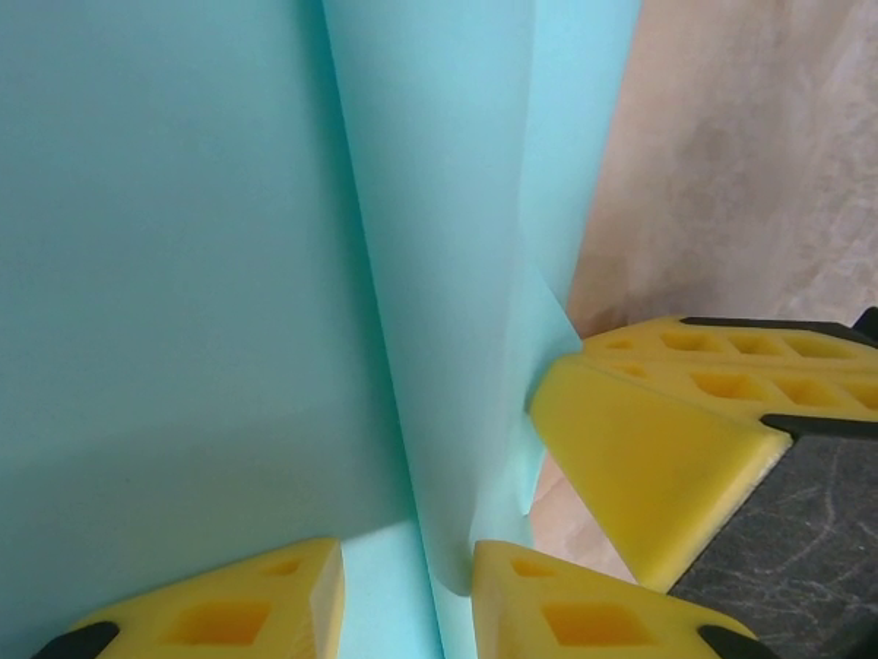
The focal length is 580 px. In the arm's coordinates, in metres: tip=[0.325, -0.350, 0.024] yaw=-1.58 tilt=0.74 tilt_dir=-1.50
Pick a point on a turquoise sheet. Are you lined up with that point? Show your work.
Turquoise sheet: at (187, 181)
Going straight down, the gripper lands at: (374, 540)
Gap right in the image ≈ -0.024 m
Gap up in the image ≈ 0.061 m
Image right, in the arm's axes = (cos(yaw), sin(yaw)) = (cos(-1.58), sin(-1.58)) = (-0.009, -1.000)
Image up, in the arm's axes = (-sin(yaw), cos(yaw)) = (1.000, -0.009)
Move = gap right × image right + gap up × image up = -0.024 × (-0.009, -1.000) + 0.061 × (1.000, -0.009) = (0.061, 0.023) m
Goal = tip + move = (0.325, -0.350) + (0.061, 0.023) = (0.386, -0.327) m
Length of the move = √(0.061² + 0.023²) = 0.065 m
Lined up (within 0.02 m)? 0.065 ≥ 0.02, so no
